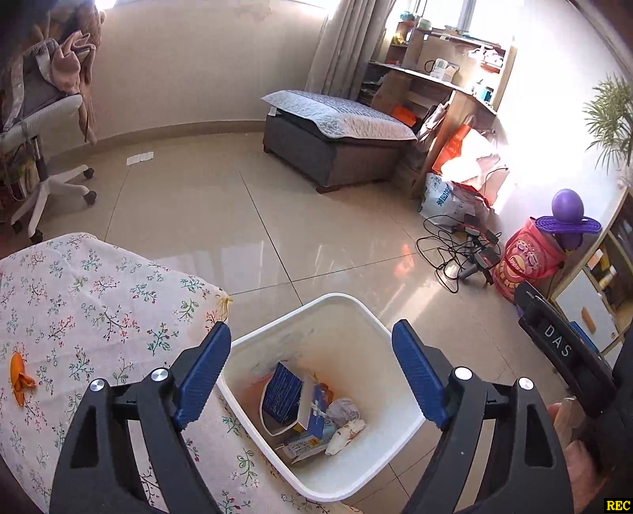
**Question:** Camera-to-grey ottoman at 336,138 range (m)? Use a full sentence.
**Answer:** The range from the camera to the grey ottoman at 336,138 is 0.846 m.

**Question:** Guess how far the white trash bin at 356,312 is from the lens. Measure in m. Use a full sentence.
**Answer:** The white trash bin at 356,312 is at a depth of 0.346 m.

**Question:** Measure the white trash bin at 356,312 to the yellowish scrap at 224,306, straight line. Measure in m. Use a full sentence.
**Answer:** Between the white trash bin at 356,312 and the yellowish scrap at 224,306, the distance is 0.208 m.

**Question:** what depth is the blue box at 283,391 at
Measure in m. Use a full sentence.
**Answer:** In this image, the depth of the blue box at 283,391 is roughly 0.374 m.

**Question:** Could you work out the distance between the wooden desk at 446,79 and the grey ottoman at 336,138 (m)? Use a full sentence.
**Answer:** As the crow flies, the wooden desk at 446,79 to the grey ottoman at 336,138 is 1.100 m.

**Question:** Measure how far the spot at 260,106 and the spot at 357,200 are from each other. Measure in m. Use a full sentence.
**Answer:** The distance separating the spot at 260,106 and the spot at 357,200 is roughly 1.058 m.

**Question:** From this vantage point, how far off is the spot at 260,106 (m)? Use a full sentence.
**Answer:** The camera is separated from the spot at 260,106 by 1.453 m.

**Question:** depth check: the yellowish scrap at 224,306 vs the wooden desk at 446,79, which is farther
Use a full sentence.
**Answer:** Comparing the yellowish scrap at 224,306 with the wooden desk at 446,79, the object at greater depth is the wooden desk.

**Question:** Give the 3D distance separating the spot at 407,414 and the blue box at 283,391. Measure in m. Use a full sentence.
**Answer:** The blue box at 283,391 lies at a distance from the spot at 407,414 of about 0.208 m.

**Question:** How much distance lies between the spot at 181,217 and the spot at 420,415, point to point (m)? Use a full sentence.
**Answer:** The real-world distance between the spot at 181,217 and the spot at 420,415 is approximately 0.895 m.

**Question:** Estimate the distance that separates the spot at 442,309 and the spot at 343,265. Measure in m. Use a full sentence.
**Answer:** The spot at 442,309 and the spot at 343,265 are 0.380 m apart.

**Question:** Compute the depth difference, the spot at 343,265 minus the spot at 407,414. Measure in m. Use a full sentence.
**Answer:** The spot at 343,265 is more remote from the camera than the spot at 407,414 by 0.506 m.

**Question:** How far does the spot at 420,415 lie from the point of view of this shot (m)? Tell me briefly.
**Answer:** The depth of the spot at 420,415 is 0.241 m.

